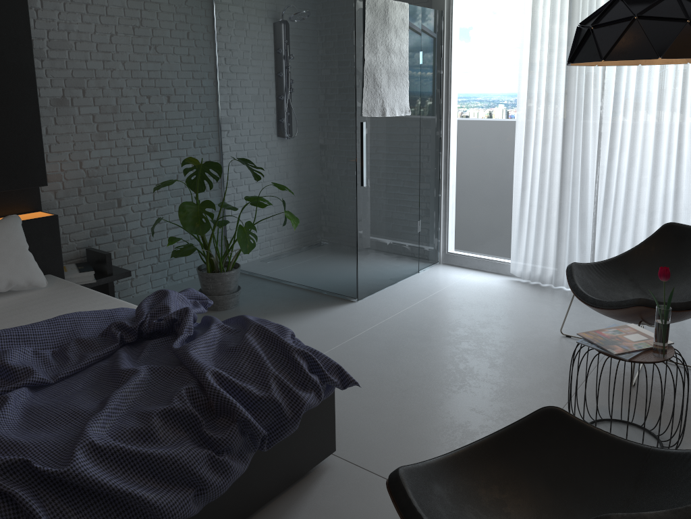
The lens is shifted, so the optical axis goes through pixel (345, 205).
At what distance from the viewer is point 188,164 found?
4684 millimetres

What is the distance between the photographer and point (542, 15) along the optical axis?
4247mm

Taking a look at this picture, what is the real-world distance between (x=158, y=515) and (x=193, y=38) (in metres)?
3.75

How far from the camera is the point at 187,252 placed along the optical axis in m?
4.08

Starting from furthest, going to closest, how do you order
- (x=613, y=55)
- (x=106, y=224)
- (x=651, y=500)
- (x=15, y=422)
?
(x=106, y=224) → (x=613, y=55) → (x=15, y=422) → (x=651, y=500)

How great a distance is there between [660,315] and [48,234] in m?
3.26

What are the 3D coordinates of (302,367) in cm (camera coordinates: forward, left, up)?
(206, 15, -56)

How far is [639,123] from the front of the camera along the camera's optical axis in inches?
157

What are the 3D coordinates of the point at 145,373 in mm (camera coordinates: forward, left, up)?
(1968, 661, -551)

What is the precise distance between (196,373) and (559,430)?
1.16 metres

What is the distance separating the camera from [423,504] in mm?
1566

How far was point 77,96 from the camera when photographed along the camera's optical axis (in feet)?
12.9

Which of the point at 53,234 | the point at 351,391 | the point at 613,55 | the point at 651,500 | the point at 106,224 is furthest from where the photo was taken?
the point at 106,224

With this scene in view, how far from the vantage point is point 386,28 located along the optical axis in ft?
13.7

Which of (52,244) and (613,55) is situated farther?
(52,244)

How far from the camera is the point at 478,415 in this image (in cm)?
276

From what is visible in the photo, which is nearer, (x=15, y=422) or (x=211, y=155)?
(x=15, y=422)

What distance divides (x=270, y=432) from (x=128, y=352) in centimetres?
68

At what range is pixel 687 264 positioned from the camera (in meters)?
3.40

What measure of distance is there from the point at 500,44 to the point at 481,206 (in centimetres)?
129

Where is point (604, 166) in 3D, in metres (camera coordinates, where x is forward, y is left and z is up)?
(4.19, -1.82, 0.28)

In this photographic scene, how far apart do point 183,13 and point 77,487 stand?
3.72m

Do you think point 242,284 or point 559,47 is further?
point 242,284
